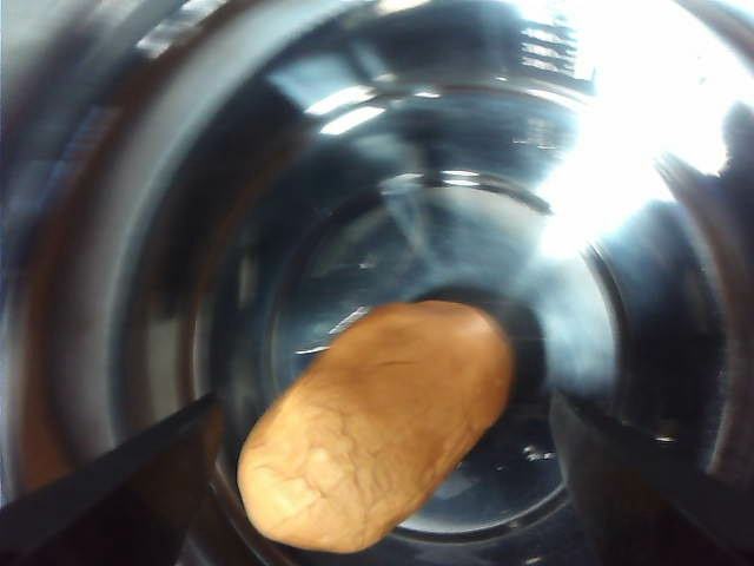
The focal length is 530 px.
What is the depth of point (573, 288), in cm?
18.7
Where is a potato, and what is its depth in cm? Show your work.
Position in the image: (357, 445)
Edge pixels: (269, 537), (481, 312)
Span in the image = sqrt((481 - 269)^2 + (537 - 312)^2) = 309 px
Physical span ≈ 8.6 cm
Distance = focal length * physical span / span in the image = 530 * 8.6 / 309 = 14.8 cm
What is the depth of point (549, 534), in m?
0.18
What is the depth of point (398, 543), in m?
0.20
